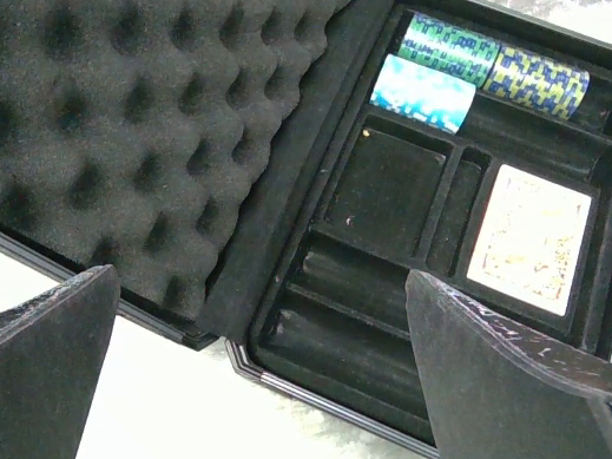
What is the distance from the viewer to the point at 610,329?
1.018ft

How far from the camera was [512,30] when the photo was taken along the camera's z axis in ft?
1.295

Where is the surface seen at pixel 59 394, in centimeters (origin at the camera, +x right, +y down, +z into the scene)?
(-5.4, 3.6, 10.9)

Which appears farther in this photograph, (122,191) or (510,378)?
(122,191)

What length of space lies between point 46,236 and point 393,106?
25.7cm

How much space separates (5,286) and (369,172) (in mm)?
272

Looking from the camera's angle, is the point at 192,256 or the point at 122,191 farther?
the point at 192,256

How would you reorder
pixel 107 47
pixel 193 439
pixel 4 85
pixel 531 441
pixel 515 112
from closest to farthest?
pixel 531 441
pixel 4 85
pixel 107 47
pixel 193 439
pixel 515 112

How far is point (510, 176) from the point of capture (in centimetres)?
36.6

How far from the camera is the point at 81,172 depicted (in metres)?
0.229

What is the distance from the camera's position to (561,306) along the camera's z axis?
0.336 metres

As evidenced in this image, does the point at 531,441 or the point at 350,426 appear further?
the point at 350,426

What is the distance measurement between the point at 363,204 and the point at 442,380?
0.259 m

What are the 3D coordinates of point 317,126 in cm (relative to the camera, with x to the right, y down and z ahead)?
(0.7, -6.7, 33.0)

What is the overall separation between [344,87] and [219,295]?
0.549 feet

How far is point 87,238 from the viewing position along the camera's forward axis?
0.762 ft

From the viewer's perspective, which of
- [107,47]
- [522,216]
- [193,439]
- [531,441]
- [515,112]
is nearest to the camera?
[531,441]

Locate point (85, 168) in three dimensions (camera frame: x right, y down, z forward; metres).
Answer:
(-0.103, -0.029, 0.232)

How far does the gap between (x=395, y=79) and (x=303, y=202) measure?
11.6 centimetres

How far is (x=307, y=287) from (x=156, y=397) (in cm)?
12.1

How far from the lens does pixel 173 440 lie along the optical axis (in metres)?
0.319

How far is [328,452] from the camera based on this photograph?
0.323 m

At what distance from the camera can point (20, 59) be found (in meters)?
0.201
